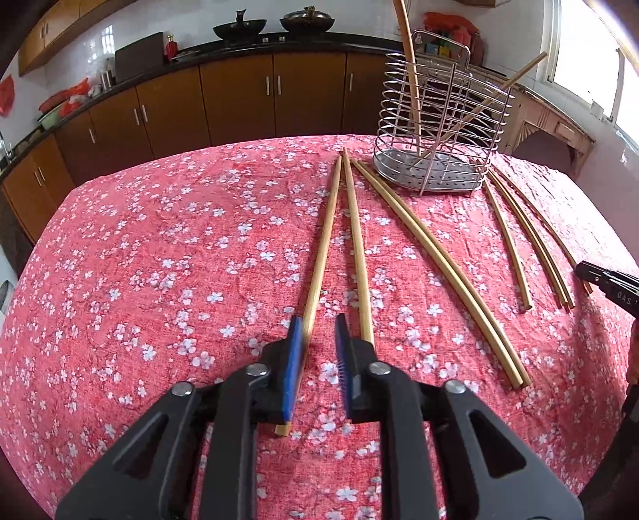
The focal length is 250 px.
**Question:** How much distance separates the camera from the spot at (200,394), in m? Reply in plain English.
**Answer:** About 0.068 m from the camera.

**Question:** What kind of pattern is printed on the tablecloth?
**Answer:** Floral

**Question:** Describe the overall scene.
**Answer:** A robot's dark gripper jaws reach over a table in a kitchen, where long wooden sticks lie on a red and white cloth. A round metal wire basket stands near the far edge with a couple of sticks in it. Brown cabinets with a dark countertop line the wall behind.

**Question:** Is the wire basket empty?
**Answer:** No, there are sticks in it.

